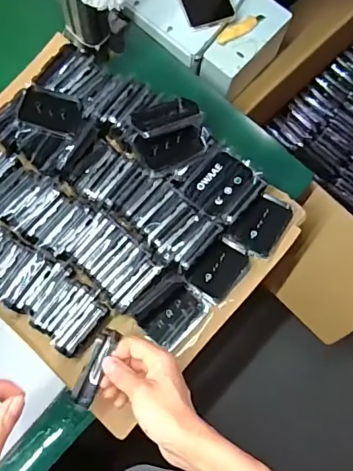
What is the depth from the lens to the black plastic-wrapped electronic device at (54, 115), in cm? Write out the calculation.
Edges: (21, 102), (82, 122)
True size parallel to the image plane ≈ 9.2 cm
Size in pixels = √((82 - 21)² + (122 - 102)²) = 64 px
Focal length ≈ 470 px
Distance = focal length · true size / size in pixels = 470 · 9.2 / 64 = 67.6 cm
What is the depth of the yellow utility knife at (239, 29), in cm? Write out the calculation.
Edges: (215, 40), (262, 18)
True size parallel to the image plane ≈ 8.4 cm
Size in pixels = √((262 - 215)² + (40 - 18)²) = 52 px
Distance = focal length · true size / size in pixels = 470 · 8.4 / 52 = 75.9 cm
